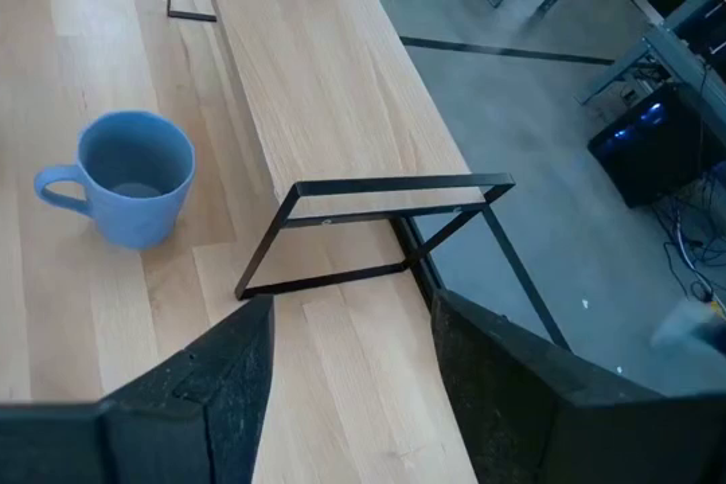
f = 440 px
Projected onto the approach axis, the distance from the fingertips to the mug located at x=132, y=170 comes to three hundred six millimetres.
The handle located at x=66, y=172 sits two hundred ninety-five millimetres from the gripper's fingertips.
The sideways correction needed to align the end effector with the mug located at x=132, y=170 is one hundred seventy-six millimetres left.
